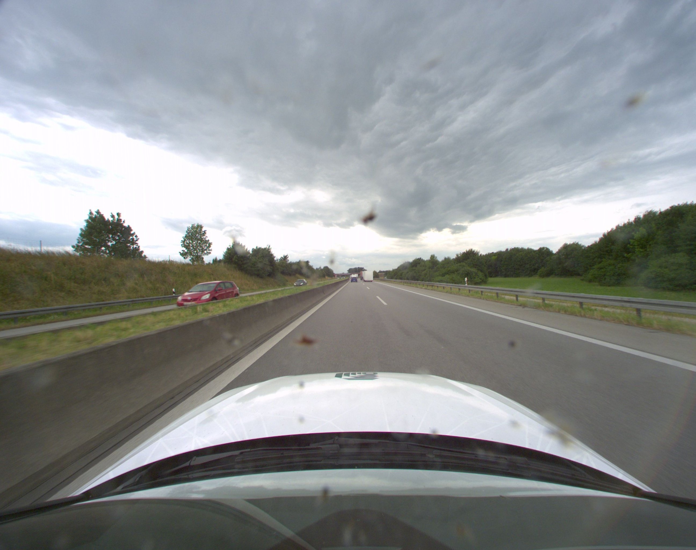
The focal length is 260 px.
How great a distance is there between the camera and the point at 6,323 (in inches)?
491

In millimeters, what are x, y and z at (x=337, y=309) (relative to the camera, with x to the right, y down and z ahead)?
(-682, 1634, 11853)

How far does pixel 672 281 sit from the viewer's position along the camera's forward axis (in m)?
35.3

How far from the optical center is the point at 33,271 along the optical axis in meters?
18.8

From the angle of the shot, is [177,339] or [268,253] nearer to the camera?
[177,339]

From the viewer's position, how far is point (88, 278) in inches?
849

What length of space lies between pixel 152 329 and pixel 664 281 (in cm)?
5608

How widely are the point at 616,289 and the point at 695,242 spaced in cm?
1022

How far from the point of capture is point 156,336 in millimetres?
3423

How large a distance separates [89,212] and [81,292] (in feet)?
51.3

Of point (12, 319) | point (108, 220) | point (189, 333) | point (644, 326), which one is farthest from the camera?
point (108, 220)

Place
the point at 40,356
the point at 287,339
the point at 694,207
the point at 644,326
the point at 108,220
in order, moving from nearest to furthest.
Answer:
the point at 40,356 < the point at 287,339 < the point at 644,326 < the point at 108,220 < the point at 694,207

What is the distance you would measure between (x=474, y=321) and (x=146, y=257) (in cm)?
3883

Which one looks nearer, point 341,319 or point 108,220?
point 341,319

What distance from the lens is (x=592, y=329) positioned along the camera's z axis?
6904 mm

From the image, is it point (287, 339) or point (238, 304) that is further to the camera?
point (238, 304)

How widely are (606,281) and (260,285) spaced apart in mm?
69806

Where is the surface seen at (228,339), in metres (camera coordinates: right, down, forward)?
(-2.46, 1.30, 5.17)

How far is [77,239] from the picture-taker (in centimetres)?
2788

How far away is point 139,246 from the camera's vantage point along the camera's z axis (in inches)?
1285

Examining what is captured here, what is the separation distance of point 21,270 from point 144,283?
8822mm

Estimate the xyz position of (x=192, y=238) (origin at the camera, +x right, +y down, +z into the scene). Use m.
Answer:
(-29.53, -6.43, 47.79)

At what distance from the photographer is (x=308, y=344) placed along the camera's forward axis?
586cm
